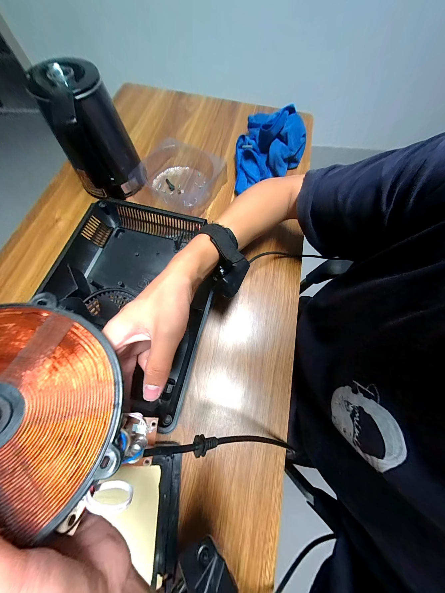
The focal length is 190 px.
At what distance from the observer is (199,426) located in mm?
290

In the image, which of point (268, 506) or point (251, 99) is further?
point (251, 99)

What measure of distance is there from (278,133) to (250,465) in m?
0.631

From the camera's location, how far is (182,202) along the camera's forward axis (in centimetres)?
44.3

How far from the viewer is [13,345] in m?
0.144

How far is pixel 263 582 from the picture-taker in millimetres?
238

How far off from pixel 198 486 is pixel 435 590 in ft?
0.766

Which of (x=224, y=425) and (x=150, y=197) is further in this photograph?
(x=150, y=197)

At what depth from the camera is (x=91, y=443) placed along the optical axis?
0.134 metres

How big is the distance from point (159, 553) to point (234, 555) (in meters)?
0.095

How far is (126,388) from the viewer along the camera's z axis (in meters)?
0.205

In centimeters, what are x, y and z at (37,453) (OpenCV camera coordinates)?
(-12.2, 10.4, 12.7)

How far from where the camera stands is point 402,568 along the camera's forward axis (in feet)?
0.519

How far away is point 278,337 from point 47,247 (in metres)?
0.489

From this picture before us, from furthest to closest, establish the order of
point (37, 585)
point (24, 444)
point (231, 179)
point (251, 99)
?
point (251, 99) > point (231, 179) > point (24, 444) > point (37, 585)

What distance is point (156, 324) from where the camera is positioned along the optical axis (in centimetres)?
17.0

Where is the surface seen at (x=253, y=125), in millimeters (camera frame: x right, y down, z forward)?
(81, -445, 500)

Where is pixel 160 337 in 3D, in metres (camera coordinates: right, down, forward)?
(-0.054, 0.036, 0.168)

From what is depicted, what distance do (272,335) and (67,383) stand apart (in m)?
0.289

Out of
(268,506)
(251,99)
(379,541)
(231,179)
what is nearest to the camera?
(379,541)

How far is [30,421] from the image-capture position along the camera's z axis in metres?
0.132

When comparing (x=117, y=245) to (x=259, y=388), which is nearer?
(x=259, y=388)

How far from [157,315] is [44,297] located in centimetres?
9.5
